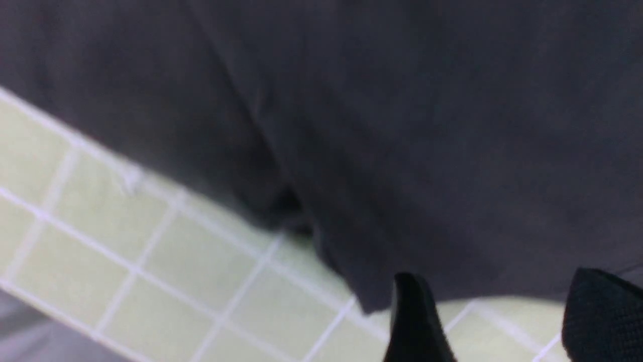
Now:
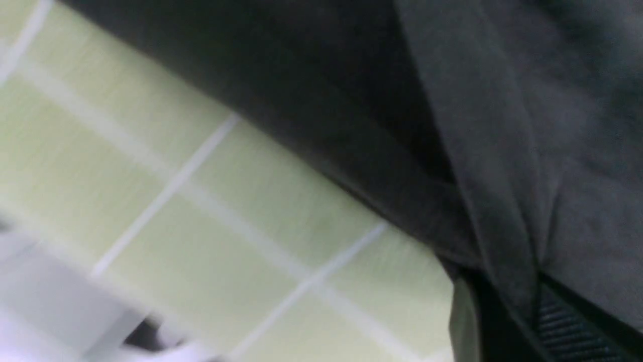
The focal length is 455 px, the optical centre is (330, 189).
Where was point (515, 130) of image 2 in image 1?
[317, 218]
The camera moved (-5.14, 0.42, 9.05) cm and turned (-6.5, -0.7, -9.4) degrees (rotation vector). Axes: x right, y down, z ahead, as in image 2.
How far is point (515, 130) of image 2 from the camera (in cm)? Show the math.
Same point in image 1: (317, 218)
Lens distortion: small
Without the rotation = (317, 218) rotated by (6.5, 0.7, 9.4) degrees = (322, 164)
Shift in x = 322 - 515 = -193 px
Pixels from centre = 322 - 330 = -8 px
Depth = (focal length * move right - pixels from centre * move ahead) / shift = (455 * (-5.14) - (-8) * 9.05) / (-193) = (-2338.7 - (-72.4)) / (-193) = -2266.3 / (-193) = 11.7 cm
